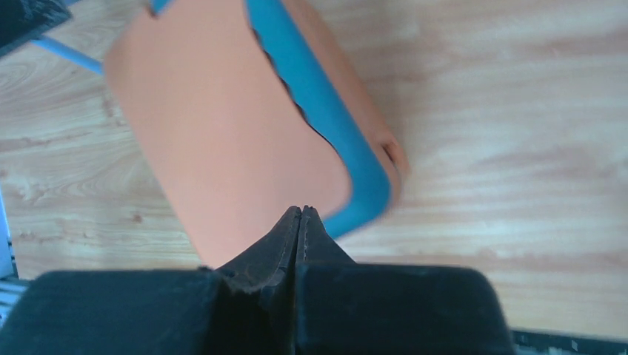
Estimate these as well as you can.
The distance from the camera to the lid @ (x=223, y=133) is 21.0 centimetres.
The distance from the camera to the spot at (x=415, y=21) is 29.9 centimetres.
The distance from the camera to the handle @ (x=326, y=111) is 18.2 centimetres.
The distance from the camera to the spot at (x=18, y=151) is 55.7 centimetres.
